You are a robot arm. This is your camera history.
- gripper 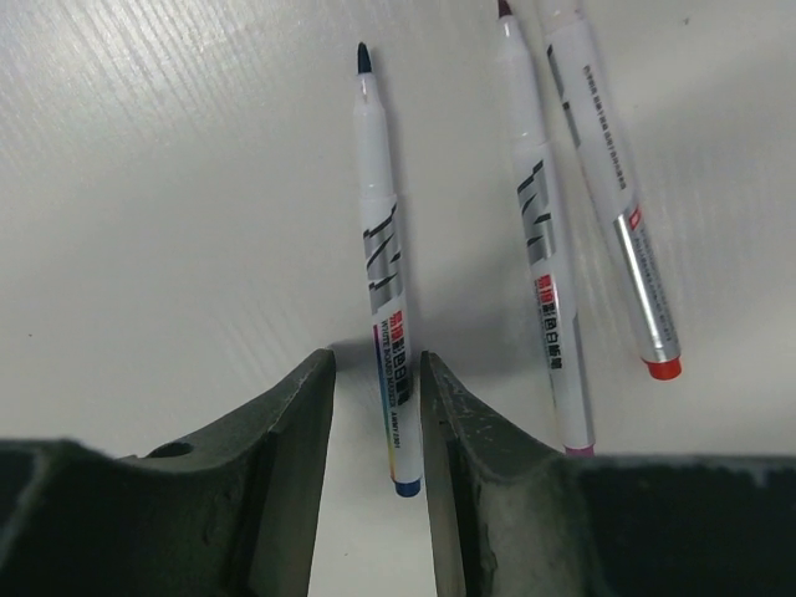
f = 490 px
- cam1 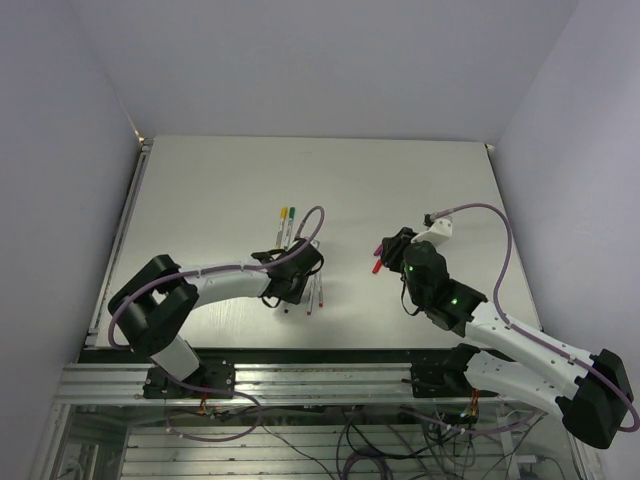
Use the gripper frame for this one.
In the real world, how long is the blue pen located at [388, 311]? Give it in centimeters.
13.3 cm.
